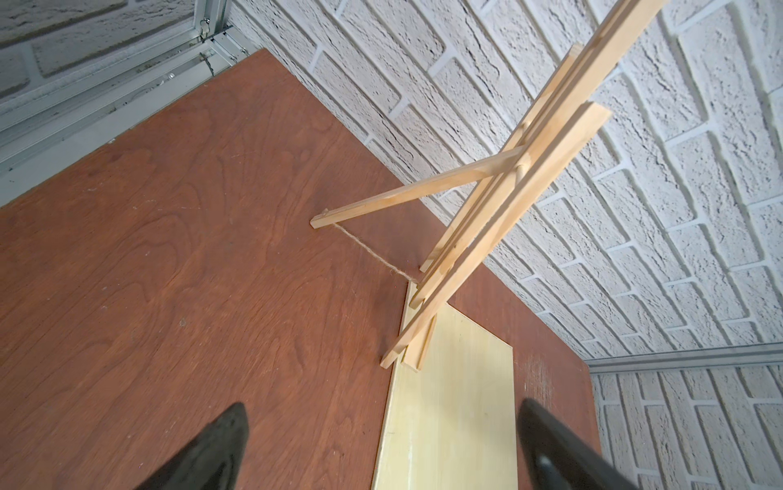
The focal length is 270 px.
How would you describe where the easel at <515, 174> is, relative to the fingers, on all three gripper axes? Answer: right by 11.0 cm; up by 3.8 cm; forward by 17.2 cm
